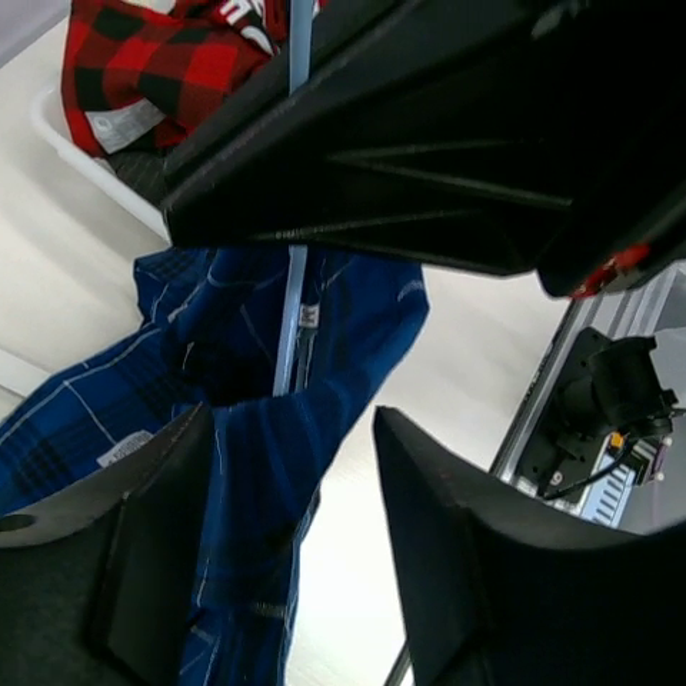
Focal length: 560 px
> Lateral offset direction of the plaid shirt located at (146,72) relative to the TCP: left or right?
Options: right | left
left
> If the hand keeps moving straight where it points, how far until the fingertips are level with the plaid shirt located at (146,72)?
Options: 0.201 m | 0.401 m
0.401 m
